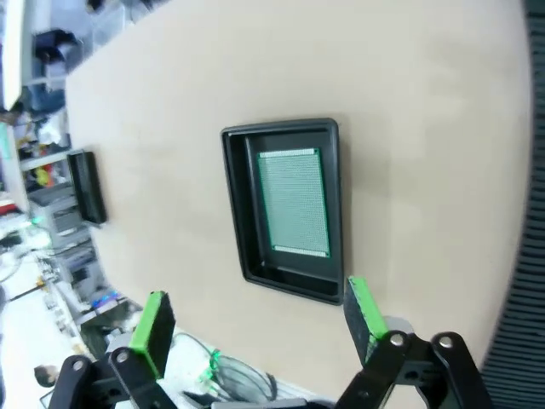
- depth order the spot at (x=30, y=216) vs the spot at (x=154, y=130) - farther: The spot at (x=30, y=216)
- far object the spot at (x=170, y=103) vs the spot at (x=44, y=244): The spot at (x=44, y=244)
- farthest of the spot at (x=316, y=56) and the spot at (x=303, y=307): The spot at (x=303, y=307)
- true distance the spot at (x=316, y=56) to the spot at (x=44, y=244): 229.7 cm
